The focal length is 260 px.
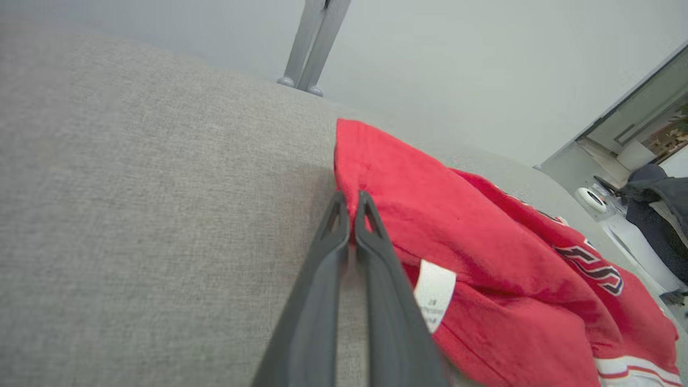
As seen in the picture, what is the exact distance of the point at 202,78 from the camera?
0.235 meters

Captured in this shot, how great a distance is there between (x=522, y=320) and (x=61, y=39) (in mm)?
370

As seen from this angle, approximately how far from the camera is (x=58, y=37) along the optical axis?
0.192 meters

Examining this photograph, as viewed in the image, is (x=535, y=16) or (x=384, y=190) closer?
(x=384, y=190)

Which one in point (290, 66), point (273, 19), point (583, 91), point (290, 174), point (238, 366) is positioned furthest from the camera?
point (583, 91)

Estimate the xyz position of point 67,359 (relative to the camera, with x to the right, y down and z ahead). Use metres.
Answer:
(-0.097, 0.062, 0.085)

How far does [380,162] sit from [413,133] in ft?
0.741

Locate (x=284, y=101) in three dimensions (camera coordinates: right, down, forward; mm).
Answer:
(-60, -85, 270)

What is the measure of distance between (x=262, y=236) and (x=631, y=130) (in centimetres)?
482.8

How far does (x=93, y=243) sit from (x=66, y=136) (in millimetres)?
73

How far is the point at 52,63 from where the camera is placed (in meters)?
0.170

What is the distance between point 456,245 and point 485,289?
0.038 m

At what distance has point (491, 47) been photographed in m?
0.608

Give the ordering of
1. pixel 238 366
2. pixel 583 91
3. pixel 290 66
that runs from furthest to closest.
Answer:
pixel 583 91 > pixel 290 66 > pixel 238 366

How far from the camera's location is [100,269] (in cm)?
10.7

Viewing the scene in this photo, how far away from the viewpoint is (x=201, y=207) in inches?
5.72

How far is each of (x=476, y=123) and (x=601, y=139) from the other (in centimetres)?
399.7

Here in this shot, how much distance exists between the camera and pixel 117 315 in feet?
0.326

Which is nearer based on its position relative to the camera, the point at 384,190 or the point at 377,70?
the point at 384,190

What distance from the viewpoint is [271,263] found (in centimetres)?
14.1

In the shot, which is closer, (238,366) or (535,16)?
(238,366)

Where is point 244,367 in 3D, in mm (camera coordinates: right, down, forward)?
(-41, 77, 107)

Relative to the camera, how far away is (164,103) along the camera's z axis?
18.8 centimetres
